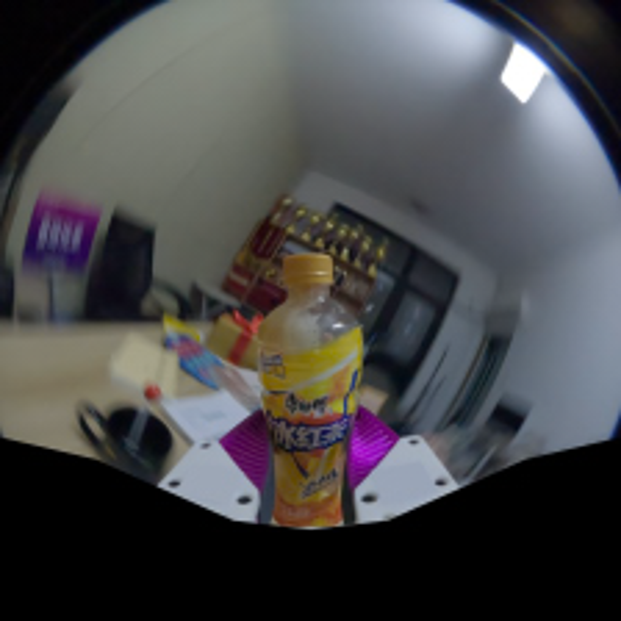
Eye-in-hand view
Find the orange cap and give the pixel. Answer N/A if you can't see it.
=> 309,270
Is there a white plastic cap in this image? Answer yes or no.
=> No.
